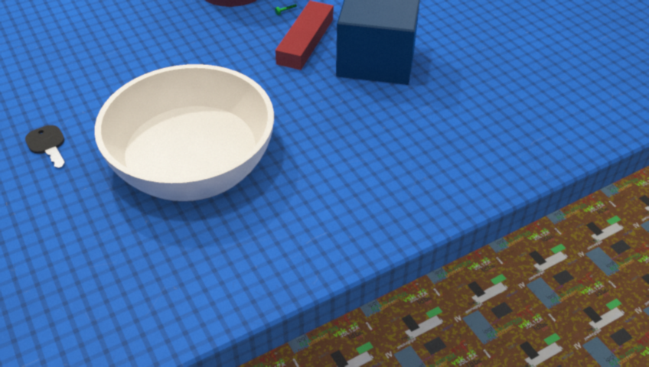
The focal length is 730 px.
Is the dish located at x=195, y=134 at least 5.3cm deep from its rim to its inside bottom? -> Nope
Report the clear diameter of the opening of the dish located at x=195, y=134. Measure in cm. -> About 11.6cm
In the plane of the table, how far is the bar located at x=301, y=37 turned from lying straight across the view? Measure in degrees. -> About 70°
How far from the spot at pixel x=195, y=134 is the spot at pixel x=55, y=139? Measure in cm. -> About 10.4cm
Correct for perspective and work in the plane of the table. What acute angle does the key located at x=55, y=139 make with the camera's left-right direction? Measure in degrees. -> About 57°
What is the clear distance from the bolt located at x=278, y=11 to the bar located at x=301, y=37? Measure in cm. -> About 1.4cm
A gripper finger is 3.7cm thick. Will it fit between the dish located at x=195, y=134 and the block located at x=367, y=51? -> Yep
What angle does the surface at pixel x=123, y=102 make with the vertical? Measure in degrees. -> About 14°
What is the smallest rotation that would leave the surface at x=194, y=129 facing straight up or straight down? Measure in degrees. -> About 0°
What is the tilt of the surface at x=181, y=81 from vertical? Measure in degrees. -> About 17°
